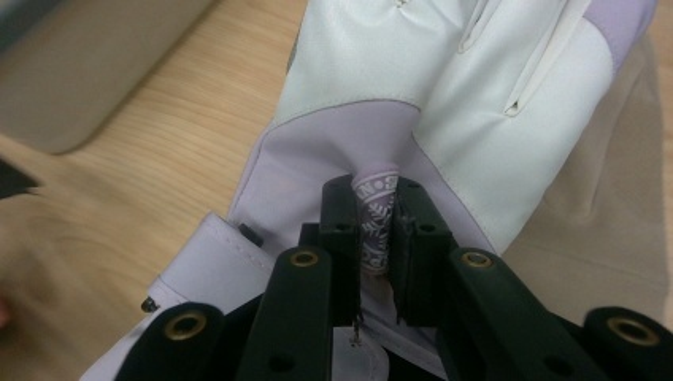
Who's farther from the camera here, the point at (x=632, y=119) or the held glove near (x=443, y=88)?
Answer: The point at (x=632, y=119).
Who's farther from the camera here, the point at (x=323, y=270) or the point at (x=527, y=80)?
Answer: The point at (x=527, y=80).
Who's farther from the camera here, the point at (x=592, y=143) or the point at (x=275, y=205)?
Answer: The point at (x=592, y=143).
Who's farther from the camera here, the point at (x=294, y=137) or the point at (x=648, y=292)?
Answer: The point at (x=648, y=292).
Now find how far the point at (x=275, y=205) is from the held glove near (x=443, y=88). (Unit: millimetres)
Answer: About 64 mm.
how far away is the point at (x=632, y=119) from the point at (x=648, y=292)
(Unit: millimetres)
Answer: About 103 mm.
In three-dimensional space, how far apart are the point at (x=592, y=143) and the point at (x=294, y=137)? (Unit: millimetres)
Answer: About 188 mm.
